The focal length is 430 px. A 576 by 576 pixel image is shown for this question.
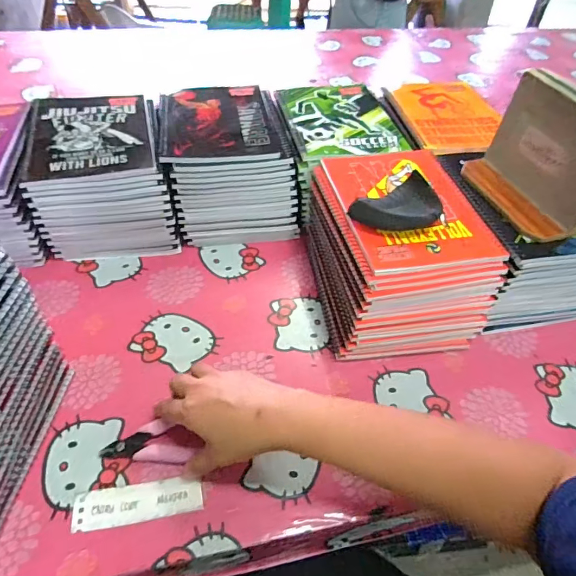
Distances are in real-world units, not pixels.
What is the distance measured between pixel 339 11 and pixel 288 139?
1.584 metres

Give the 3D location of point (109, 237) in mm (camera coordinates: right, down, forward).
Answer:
(-230, -65, 549)

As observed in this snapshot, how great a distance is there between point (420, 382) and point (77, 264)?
0.443 m

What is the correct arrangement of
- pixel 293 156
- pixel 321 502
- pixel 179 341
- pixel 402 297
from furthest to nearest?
1. pixel 293 156
2. pixel 179 341
3. pixel 402 297
4. pixel 321 502

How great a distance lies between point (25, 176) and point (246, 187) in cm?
25.3

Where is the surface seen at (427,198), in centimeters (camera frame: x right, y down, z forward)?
(15.4, -9.9, 47.0)

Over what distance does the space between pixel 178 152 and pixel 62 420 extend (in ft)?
1.065

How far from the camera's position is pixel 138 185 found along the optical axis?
20.13 inches

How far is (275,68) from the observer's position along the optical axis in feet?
3.502

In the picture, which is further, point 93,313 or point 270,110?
point 270,110

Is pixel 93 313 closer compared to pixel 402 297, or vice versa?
pixel 402 297

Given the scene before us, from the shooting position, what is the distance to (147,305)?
51.3 centimetres

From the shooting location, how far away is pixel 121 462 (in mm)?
392

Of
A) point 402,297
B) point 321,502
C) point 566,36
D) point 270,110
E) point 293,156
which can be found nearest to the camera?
point 321,502

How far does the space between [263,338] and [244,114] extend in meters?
0.321

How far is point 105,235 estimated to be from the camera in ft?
1.789

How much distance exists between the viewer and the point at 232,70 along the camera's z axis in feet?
3.415

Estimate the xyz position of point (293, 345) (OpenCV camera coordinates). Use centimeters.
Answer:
(0.6, 6.5, 48.7)

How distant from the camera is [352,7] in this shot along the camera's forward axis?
68.38 inches

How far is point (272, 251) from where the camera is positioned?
0.585m

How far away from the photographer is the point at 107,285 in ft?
1.738

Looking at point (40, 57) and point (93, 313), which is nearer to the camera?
point (93, 313)

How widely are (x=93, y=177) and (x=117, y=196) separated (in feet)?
0.108
